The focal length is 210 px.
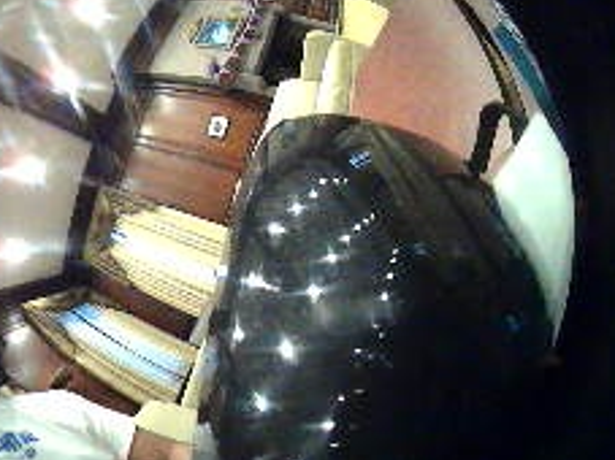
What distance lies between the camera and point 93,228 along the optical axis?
8.107 ft

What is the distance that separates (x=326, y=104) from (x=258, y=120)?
7.817 ft

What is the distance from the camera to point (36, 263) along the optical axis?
1481mm

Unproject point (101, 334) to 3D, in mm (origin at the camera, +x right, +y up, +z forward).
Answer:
(-2950, -1765, 1945)

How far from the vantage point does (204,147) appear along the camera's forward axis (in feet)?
10.03

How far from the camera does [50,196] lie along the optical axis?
160.8 centimetres

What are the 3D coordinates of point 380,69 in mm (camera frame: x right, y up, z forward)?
(261, 453, 544)

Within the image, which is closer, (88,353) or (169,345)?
(88,353)

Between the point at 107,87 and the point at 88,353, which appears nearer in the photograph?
the point at 88,353

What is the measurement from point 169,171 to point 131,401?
11.772ft

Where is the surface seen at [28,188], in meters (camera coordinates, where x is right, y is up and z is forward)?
(-3.915, 0.653, 1.141)

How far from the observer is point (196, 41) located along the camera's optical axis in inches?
101.18

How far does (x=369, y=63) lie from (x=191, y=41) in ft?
13.26

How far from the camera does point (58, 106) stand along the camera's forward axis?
1257 mm

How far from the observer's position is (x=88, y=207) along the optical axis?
2.41 m

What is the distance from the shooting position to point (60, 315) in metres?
1.58

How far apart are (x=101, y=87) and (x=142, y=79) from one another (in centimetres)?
82.1

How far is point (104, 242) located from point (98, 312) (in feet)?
4.48

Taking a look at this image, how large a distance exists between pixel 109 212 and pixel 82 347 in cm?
242.5

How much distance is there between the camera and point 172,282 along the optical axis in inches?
113.72
